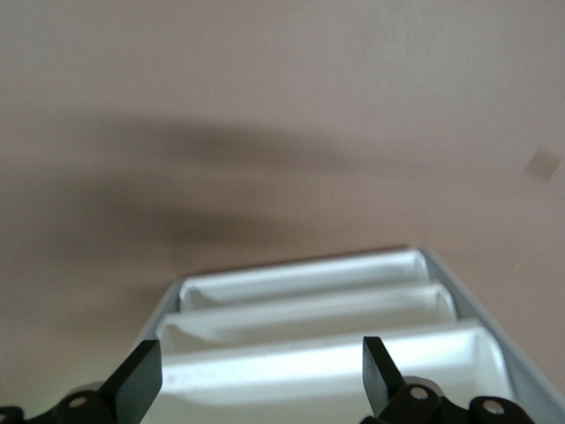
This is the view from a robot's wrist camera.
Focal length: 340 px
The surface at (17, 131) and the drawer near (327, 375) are 0.36 m apart.
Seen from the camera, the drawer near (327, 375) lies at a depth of 0.24 m.
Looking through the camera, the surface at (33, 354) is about 0.43 m away.
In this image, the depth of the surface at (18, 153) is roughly 0.34 m.
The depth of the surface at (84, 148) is 0.34 m.
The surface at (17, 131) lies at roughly 0.33 m from the camera.
